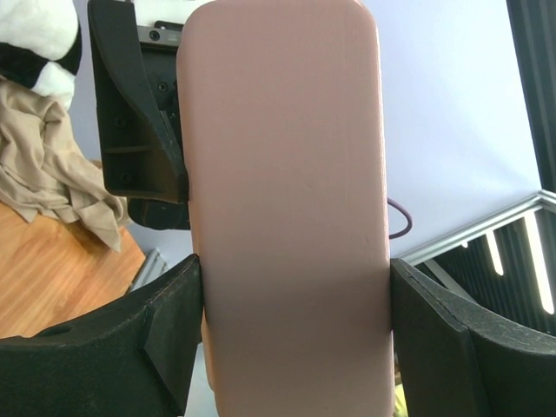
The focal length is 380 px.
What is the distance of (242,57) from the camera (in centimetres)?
11.3

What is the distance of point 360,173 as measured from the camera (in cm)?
11.5

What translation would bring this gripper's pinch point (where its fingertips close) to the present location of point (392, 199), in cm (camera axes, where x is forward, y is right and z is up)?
(75.5, 27.2, 4.2)

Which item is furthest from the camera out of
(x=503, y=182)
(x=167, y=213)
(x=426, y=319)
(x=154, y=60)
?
(x=503, y=182)

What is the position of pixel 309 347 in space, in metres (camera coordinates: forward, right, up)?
(0.118, 0.010, -0.044)

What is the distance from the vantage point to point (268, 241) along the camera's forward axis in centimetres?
11.7

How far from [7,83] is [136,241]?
41.6 cm

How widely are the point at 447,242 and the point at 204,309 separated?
37.30 inches

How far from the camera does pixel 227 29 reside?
0.112m

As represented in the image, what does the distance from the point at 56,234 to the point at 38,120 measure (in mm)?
167

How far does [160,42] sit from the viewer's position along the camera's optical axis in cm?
22.3

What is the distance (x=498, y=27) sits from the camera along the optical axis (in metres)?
0.786

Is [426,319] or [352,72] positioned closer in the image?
[426,319]

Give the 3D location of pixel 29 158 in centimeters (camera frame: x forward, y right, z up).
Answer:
(53.2, -33.8, 6.8)

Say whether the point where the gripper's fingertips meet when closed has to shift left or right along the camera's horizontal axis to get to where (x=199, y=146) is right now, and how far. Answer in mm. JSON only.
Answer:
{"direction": "left", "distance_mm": 34}

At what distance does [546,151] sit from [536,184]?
6.359 ft

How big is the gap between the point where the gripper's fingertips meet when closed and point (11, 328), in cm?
43.8

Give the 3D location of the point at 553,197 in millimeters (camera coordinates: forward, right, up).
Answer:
(898, 701, 28)

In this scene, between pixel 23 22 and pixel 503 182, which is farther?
pixel 503 182

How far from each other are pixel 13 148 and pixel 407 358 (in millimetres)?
618

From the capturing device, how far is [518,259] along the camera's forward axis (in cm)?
329.9

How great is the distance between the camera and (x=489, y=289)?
3.799m

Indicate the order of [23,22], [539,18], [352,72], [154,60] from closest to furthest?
[352,72] < [154,60] < [23,22] < [539,18]

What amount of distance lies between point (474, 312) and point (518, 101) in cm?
97.2

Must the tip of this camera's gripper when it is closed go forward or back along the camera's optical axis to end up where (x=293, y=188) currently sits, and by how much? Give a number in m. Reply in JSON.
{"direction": "back", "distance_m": 0.032}

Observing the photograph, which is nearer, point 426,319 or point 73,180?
point 426,319

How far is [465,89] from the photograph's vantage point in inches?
32.58
